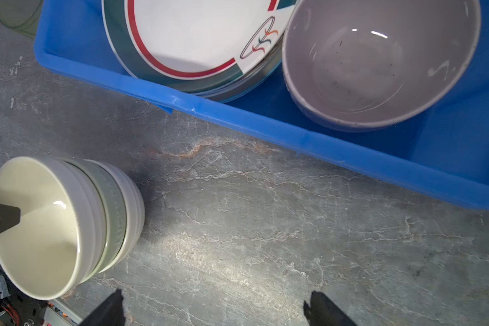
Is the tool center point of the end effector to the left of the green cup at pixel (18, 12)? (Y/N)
N
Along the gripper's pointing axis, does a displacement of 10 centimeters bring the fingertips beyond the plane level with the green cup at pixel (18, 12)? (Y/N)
N
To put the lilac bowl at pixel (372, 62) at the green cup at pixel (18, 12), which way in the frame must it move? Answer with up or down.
up
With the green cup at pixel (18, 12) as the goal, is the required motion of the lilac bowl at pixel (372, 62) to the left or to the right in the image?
left
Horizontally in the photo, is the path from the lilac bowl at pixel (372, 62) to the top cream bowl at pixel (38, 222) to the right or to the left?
left
